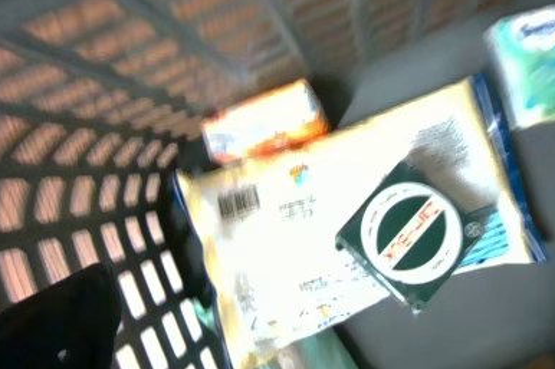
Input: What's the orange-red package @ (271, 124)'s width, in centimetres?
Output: 3.6 cm
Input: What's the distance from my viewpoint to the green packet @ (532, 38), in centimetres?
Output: 30.9 cm
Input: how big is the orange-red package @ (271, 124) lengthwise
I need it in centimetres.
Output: 7.4 cm
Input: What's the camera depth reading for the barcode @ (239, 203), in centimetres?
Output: 29.1 cm
